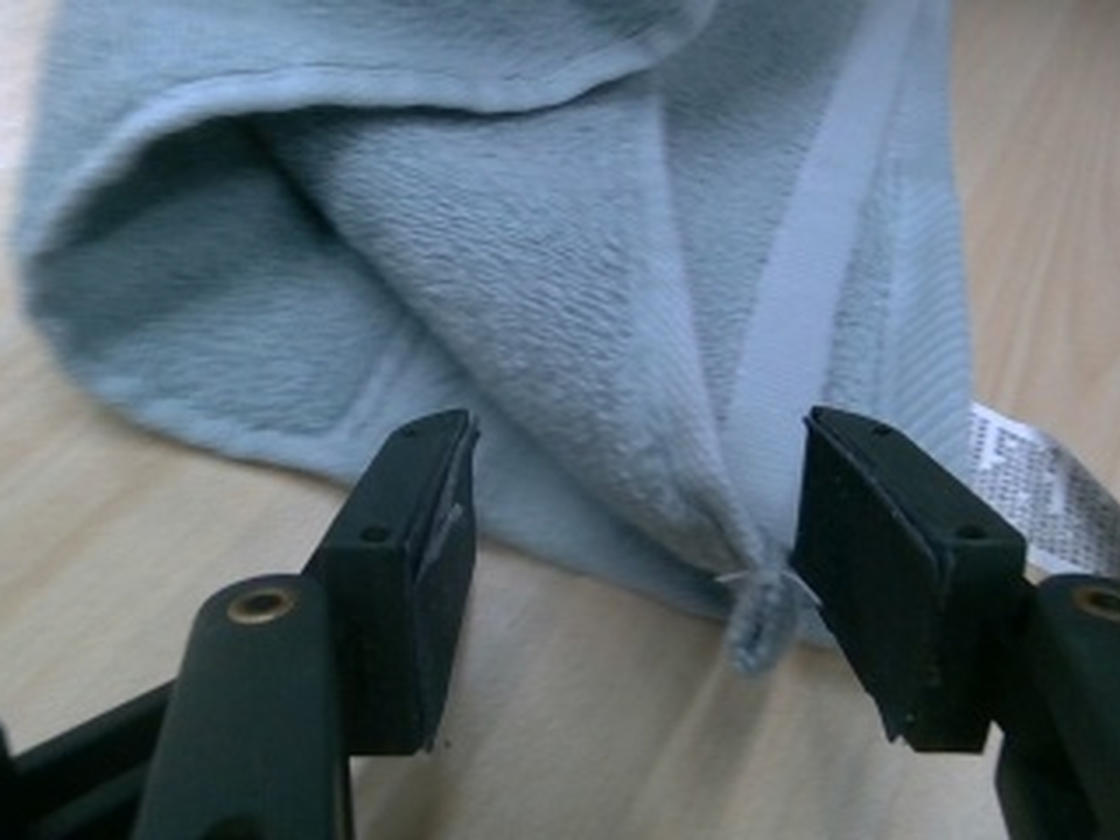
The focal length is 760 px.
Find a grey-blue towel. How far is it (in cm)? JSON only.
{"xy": [526, 264], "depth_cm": 9.8}
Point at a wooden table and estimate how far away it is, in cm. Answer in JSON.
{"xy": [40, 540], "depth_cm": 10.9}
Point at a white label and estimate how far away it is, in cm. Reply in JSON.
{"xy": [1055, 491], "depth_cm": 12.8}
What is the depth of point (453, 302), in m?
0.10
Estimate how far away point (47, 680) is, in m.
0.10
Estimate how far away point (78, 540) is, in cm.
11.0
